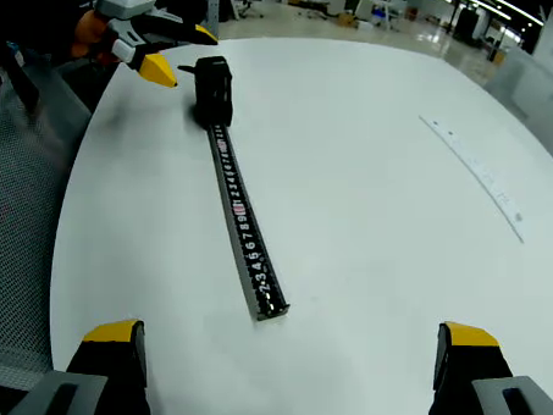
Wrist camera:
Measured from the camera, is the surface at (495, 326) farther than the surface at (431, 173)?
nope

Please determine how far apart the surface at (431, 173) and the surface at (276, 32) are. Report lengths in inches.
The distance is about 127.2 in.

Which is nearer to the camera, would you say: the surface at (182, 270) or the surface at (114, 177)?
The surface at (182, 270) sits closer.

